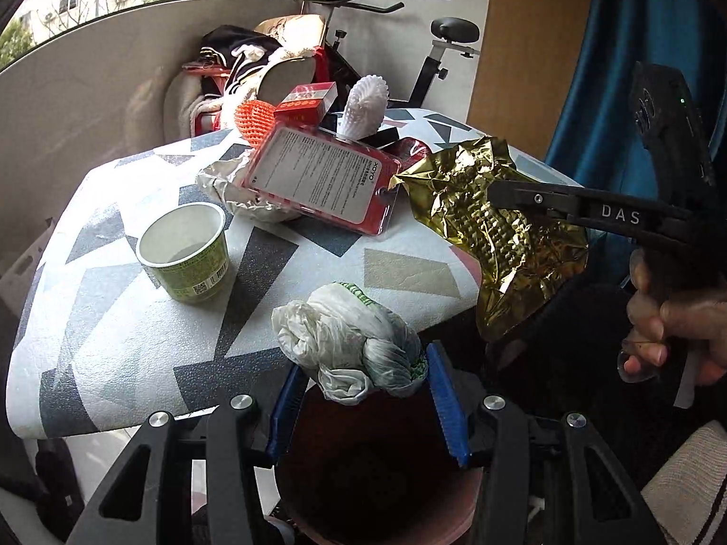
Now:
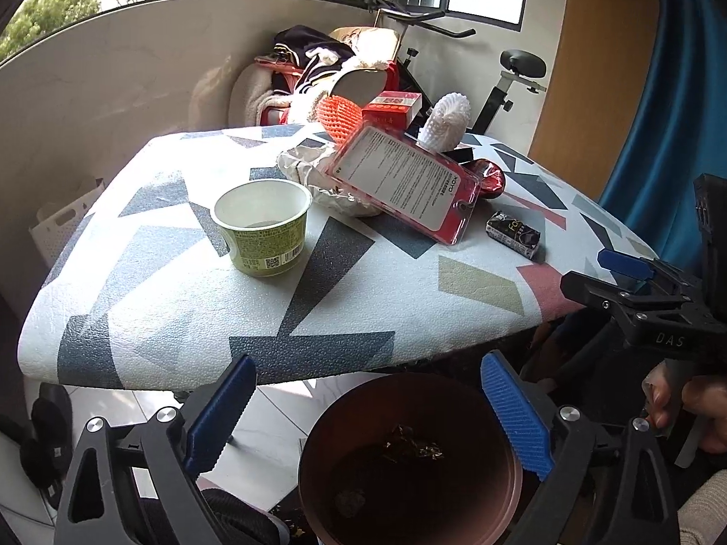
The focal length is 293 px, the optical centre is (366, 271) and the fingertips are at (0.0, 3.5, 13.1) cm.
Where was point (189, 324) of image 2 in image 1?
[139, 362]
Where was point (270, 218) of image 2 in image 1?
[193, 243]
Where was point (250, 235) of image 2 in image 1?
[172, 269]
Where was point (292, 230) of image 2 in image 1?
[210, 255]
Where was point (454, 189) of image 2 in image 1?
[375, 176]
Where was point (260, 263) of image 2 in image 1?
[189, 291]
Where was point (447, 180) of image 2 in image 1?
[367, 168]
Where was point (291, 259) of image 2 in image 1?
[218, 281]
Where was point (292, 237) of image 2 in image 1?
[213, 260]
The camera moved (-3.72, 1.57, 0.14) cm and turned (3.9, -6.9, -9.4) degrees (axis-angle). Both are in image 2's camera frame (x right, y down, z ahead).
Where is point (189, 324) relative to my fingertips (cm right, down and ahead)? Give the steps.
In image 1: (139, 362)
Lens distortion: too large to triangulate
Depth by eye: about 18.9 cm
Right of the camera: about -13.4 cm
Down from the camera: about 4.0 cm
Offset = (right, down, depth) - fingertips = (-13.4, 4.0, 18.9) - (0.0, 3.5, 13.1) = (-13.4, 0.5, 5.8) cm
Between the fingers? no
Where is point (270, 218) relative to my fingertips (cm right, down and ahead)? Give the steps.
In image 1: (193, 243)
Lens distortion: too large to triangulate
Depth by eye: about 27.1 cm
Right of the camera: about -9.4 cm
Down from the camera: about -5.1 cm
Offset = (right, down, depth) - fingertips = (-9.4, -5.1, 27.1) - (0.0, 3.5, 13.1) = (-9.4, -8.6, 14.0) cm
Between the fingers? no
